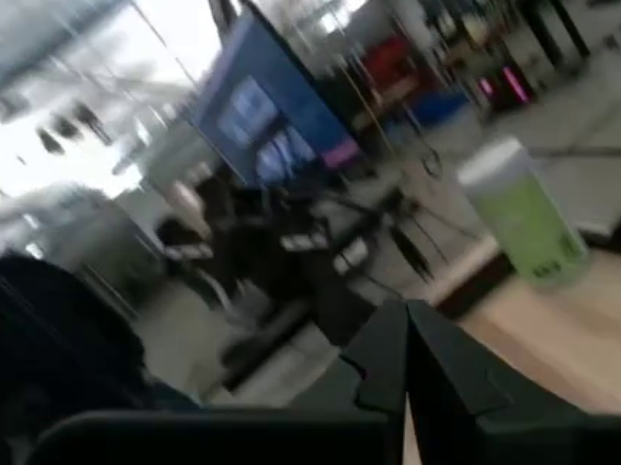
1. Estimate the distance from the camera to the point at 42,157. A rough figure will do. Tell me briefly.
Close to 453 cm.
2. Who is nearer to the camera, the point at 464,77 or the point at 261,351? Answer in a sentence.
It's the point at 261,351.
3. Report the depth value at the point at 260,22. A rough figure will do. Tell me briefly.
Looks like 100 cm.
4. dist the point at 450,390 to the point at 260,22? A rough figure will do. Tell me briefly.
Close to 105 cm.
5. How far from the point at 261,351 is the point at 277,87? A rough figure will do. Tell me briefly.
Straight line: 63 cm.
